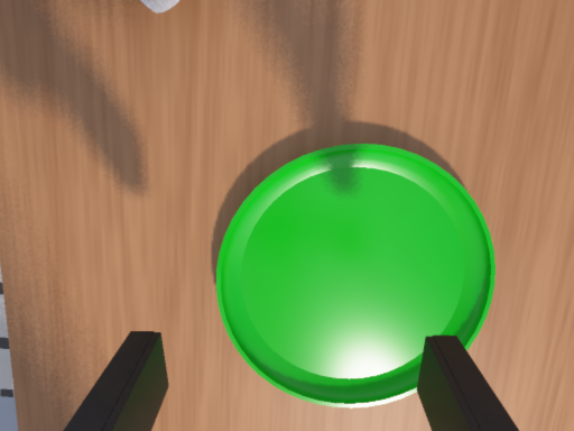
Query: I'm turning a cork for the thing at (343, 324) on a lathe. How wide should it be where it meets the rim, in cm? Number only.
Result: 13
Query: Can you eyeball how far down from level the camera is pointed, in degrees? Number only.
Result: 78
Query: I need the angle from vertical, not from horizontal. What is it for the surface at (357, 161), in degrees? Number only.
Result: 66
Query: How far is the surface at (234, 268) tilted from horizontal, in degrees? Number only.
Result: 25
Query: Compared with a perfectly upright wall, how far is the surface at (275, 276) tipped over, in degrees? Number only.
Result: 90
